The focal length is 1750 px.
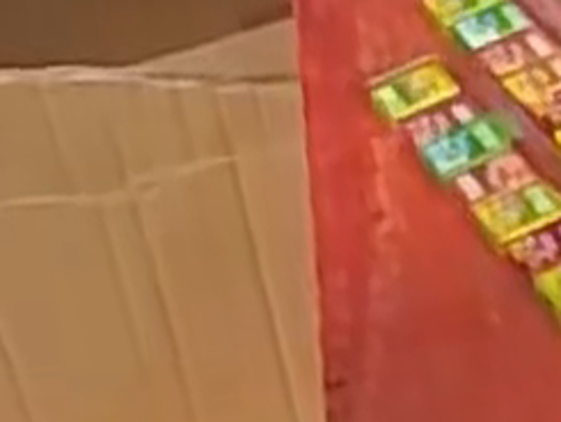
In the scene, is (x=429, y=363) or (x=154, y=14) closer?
(x=429, y=363)

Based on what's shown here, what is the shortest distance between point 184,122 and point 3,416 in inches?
7.91

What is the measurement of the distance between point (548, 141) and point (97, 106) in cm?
25.0

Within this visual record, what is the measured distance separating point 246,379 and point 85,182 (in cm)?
13.9

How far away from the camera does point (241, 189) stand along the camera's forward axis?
2.533ft

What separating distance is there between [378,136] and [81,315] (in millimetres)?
291

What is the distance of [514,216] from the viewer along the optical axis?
52.7 cm

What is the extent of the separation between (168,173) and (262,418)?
0.157 meters

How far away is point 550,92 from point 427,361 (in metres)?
0.106

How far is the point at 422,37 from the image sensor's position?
1.961 feet

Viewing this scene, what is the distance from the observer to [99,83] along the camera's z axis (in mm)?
727

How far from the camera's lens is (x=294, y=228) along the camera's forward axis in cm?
79.0

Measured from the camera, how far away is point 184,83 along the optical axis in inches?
28.44

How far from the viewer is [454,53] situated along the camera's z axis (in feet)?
1.898

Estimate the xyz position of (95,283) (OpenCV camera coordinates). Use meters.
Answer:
(-0.084, 0.032, 0.813)

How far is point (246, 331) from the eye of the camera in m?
0.831

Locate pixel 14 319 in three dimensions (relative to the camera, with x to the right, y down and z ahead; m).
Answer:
(-0.121, 0.049, 0.825)

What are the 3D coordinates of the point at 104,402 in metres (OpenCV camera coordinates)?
(-0.083, 0.091, 0.855)

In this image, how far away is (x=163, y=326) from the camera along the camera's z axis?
32.69 inches
